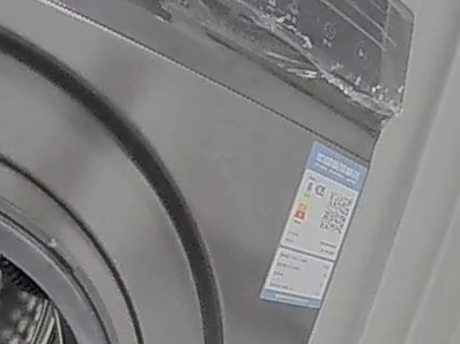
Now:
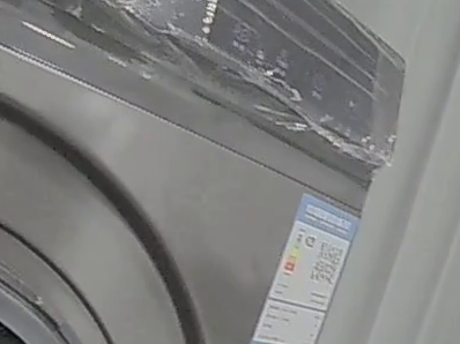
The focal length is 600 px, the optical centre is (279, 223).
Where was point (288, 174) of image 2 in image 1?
[298, 122]
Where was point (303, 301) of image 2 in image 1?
[313, 251]
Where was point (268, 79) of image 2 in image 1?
[280, 25]
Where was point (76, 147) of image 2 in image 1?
[91, 89]
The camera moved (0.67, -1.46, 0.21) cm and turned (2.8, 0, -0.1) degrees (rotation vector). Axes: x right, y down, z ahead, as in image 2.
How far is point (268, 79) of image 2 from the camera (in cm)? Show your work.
In image 1: (280, 25)
Lens distortion: too large to triangulate
Depth ≈ 33.9 cm
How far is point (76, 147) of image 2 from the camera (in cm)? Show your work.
In image 1: (91, 89)
Lens distortion: too large to triangulate
Depth ≈ 28.1 cm
